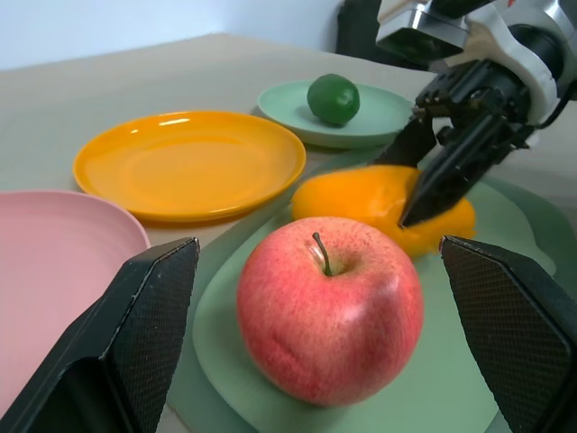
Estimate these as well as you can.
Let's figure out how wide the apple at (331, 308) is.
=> Best guess: 6.9 centimeters.
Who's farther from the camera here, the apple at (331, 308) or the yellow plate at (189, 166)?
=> The yellow plate, it's more distant.
